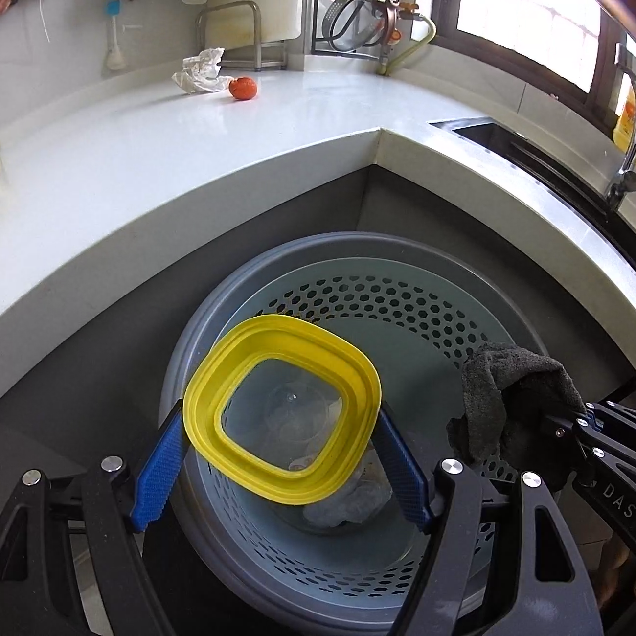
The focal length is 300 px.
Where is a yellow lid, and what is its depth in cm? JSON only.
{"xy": [286, 338], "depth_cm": 13.3}
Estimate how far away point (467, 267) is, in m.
0.203
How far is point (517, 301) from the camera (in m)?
0.214
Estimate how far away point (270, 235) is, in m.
0.208
